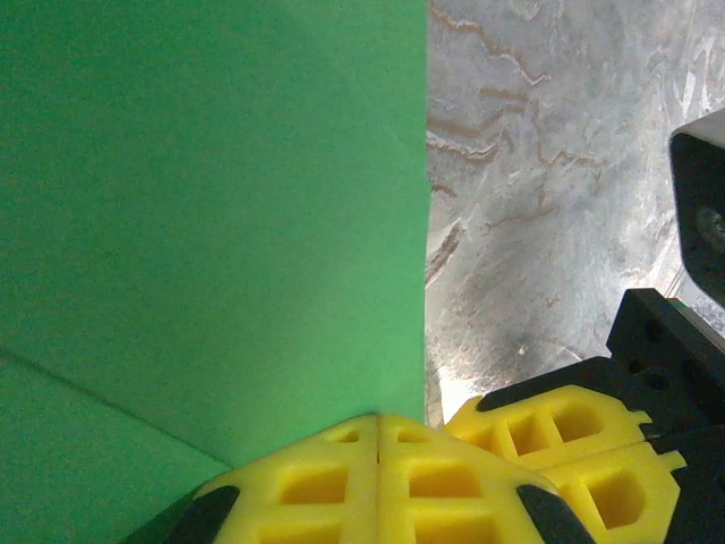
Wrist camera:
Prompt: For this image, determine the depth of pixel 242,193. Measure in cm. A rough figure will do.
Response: About 6cm

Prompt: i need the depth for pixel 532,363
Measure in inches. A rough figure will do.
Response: About 7in

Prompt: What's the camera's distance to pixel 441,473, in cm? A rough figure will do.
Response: About 7cm

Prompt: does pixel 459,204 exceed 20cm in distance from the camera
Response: No

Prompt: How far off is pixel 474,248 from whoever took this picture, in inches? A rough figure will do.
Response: About 4in

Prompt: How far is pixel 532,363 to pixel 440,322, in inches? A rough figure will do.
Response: About 3in

